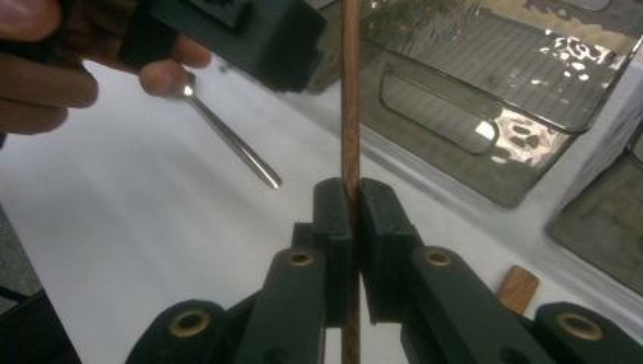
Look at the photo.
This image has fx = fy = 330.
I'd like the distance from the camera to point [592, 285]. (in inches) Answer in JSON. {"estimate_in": 7.7}
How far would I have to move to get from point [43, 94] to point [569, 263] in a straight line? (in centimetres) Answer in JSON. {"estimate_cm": 28.7}
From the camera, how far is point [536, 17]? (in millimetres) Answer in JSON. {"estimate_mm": 364}
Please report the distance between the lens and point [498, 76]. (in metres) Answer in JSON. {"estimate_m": 0.311}
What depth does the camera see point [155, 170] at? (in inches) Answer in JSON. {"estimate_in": 9.9}
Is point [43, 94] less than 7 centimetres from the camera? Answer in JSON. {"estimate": false}
